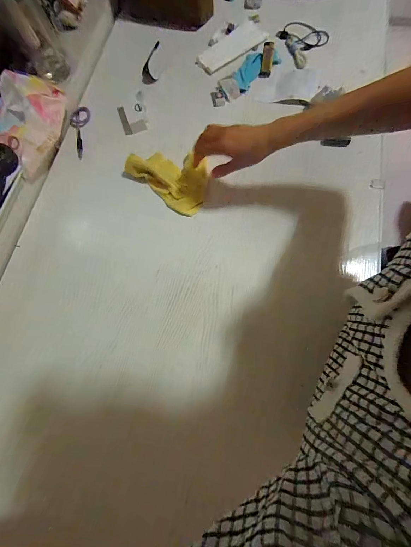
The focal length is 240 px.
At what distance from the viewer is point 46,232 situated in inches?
21.41

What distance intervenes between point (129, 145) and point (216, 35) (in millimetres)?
346

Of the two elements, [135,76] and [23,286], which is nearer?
[23,286]

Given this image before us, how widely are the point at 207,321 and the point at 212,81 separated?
0.591 m

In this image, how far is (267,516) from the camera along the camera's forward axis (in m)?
0.172

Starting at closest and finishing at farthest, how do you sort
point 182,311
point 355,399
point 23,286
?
point 355,399 < point 182,311 < point 23,286

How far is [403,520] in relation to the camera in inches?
4.86

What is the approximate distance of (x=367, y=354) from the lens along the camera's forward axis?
0.212m

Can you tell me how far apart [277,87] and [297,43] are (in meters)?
0.138

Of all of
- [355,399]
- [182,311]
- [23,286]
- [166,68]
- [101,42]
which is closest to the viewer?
[355,399]

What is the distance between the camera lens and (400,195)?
1.535ft

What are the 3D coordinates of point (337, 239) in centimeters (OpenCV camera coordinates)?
(25.7, -6.7, 46.3)

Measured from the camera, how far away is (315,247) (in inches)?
18.49

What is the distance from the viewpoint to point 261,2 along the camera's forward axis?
633 millimetres

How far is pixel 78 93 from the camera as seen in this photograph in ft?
2.067

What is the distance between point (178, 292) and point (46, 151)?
0.413 m

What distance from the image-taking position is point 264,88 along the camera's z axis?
549 millimetres

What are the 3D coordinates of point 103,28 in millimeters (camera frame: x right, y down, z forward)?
(-275, -663, 644)

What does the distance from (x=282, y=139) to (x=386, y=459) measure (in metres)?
0.389

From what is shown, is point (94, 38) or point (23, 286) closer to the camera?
point (23, 286)

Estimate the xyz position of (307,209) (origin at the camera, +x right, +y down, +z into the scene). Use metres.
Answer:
(0.201, -0.126, 0.468)

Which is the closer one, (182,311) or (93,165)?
(182,311)

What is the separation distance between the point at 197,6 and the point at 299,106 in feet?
1.846
